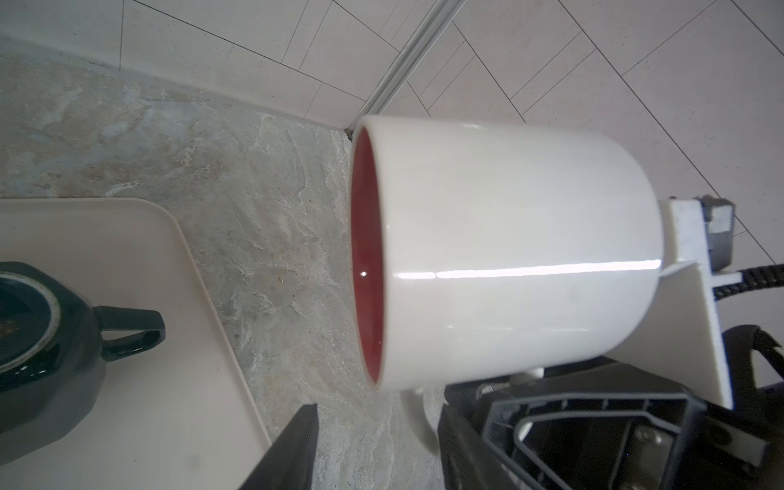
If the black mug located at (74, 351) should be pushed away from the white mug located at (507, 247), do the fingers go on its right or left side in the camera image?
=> Right
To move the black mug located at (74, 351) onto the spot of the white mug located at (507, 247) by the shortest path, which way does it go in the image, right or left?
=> Right
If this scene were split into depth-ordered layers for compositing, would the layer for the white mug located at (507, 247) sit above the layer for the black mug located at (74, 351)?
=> Yes
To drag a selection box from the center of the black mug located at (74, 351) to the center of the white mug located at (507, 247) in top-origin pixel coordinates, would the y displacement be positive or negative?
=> Negative
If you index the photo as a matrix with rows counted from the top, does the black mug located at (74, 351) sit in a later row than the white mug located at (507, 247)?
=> Yes
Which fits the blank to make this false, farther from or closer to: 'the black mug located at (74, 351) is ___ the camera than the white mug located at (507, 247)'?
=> Closer to
